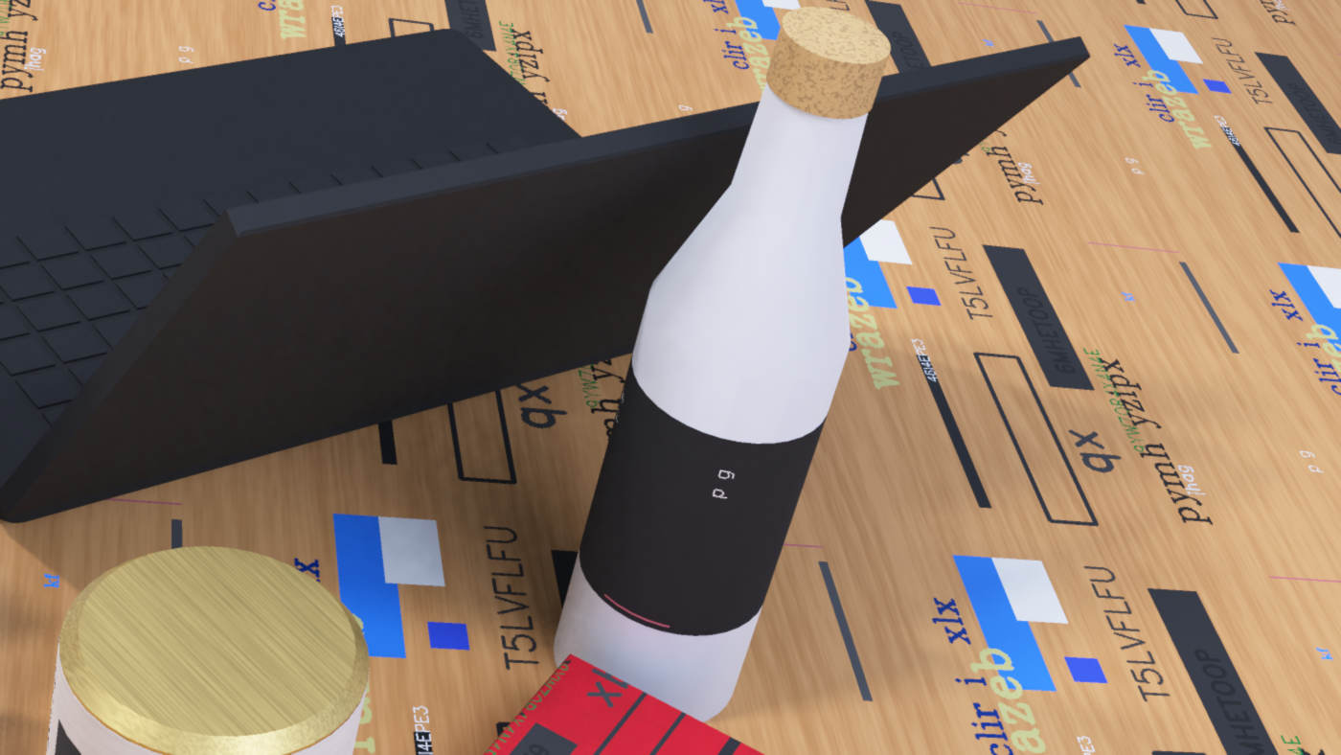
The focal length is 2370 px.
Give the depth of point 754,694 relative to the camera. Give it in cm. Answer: The camera is 76.2 cm from point 754,694.
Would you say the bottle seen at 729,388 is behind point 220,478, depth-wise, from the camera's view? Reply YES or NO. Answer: NO
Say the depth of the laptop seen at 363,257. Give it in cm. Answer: Roughly 64.4 cm.
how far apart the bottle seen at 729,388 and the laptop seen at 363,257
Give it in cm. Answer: I get 10.8 cm.
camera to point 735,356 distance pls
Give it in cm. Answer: 65.8 cm or so.
